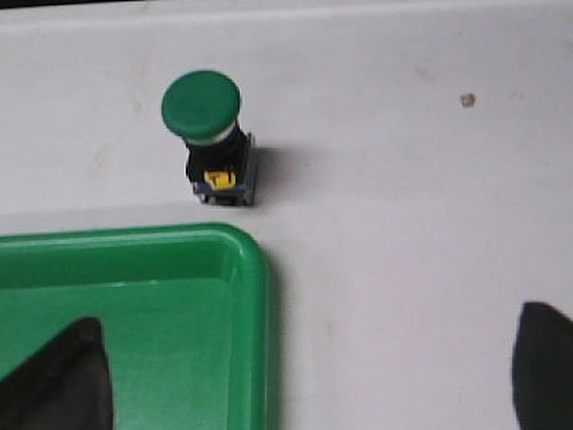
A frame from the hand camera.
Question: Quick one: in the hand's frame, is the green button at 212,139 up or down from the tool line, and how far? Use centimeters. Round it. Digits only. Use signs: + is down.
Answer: 3

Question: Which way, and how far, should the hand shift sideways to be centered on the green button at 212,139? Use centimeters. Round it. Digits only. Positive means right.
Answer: -5

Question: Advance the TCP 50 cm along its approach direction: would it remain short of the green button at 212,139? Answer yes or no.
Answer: no

